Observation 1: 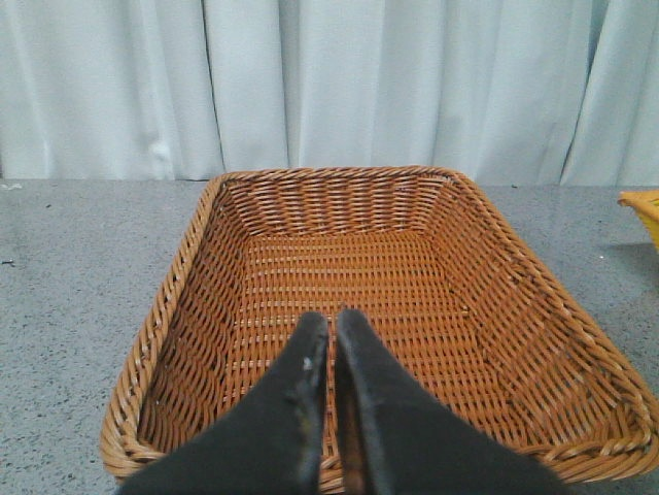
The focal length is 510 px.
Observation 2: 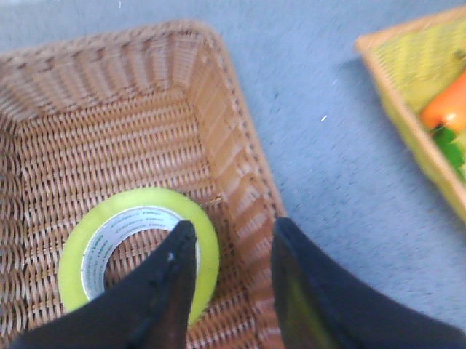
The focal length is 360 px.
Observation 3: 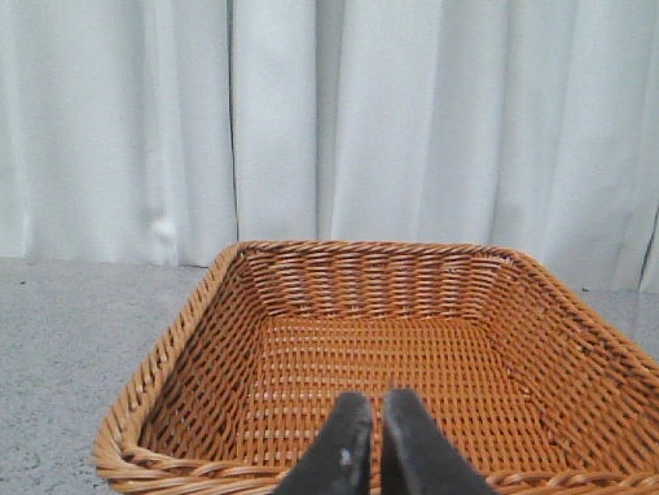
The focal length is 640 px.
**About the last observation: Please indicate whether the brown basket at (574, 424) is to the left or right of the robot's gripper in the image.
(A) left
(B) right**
(B) right

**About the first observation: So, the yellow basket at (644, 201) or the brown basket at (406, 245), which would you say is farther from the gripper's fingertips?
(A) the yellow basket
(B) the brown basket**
(A) the yellow basket

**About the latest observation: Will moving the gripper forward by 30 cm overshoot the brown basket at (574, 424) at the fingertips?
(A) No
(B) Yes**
(B) Yes

